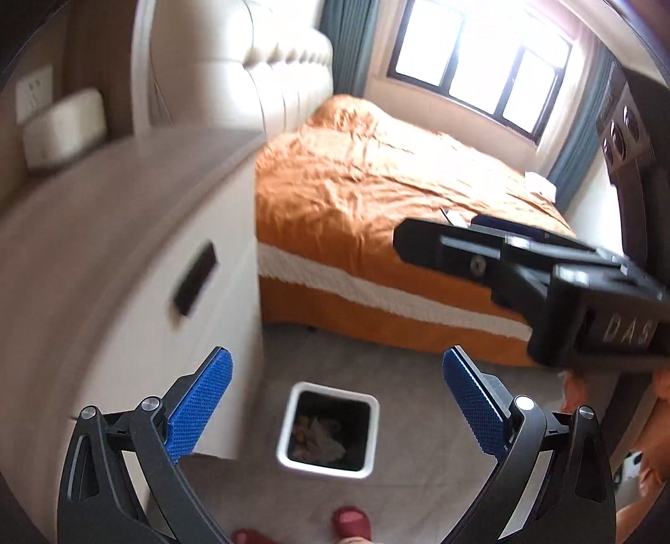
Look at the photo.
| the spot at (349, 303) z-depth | 71.3 cm. |
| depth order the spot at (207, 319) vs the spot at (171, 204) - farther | The spot at (207, 319). |
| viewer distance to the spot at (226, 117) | 48.7 cm. |
